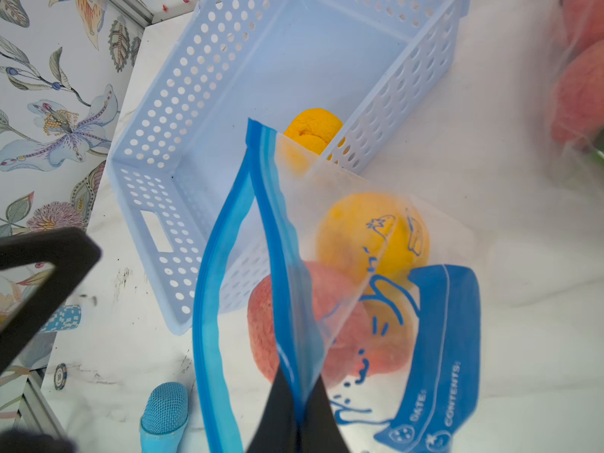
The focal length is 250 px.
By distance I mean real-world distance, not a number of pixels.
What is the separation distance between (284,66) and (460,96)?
19.9 centimetres

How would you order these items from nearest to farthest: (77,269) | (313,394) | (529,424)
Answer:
(313,394)
(77,269)
(529,424)

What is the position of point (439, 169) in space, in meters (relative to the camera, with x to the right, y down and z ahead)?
(0.116, -0.045, 0.215)

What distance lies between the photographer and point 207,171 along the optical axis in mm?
346

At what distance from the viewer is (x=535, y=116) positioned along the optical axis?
0.19 m

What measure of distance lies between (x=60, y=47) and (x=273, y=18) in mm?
437

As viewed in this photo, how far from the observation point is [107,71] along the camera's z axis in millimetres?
515

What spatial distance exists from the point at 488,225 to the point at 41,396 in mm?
746

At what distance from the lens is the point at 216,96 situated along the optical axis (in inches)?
13.40

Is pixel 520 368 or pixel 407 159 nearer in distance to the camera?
pixel 520 368

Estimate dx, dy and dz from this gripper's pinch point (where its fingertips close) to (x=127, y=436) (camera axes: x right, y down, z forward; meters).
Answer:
(-0.235, 0.218, 0.250)

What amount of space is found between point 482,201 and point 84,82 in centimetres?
69.4

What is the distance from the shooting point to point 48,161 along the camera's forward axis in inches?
18.61

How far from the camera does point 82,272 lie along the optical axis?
0.305 ft

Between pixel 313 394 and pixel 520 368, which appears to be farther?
pixel 520 368

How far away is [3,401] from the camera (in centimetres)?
49.1

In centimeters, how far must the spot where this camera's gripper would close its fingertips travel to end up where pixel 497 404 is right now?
17.1

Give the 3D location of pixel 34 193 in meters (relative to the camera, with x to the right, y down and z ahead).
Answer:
(-0.509, -0.058, 0.466)

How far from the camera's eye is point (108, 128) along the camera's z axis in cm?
54.0

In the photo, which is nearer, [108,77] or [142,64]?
[142,64]

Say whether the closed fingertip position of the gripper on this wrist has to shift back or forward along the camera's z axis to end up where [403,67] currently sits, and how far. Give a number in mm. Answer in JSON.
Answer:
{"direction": "forward", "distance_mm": 64}

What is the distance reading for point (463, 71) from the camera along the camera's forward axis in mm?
215

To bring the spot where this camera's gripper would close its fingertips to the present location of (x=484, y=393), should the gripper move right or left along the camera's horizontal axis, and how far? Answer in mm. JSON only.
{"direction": "right", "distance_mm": 129}

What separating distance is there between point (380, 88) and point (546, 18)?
0.516 ft

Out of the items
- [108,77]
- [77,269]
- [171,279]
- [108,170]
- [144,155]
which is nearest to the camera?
[77,269]

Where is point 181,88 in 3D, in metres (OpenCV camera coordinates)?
(-0.153, -0.162, 0.311)

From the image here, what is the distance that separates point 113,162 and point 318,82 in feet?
0.91
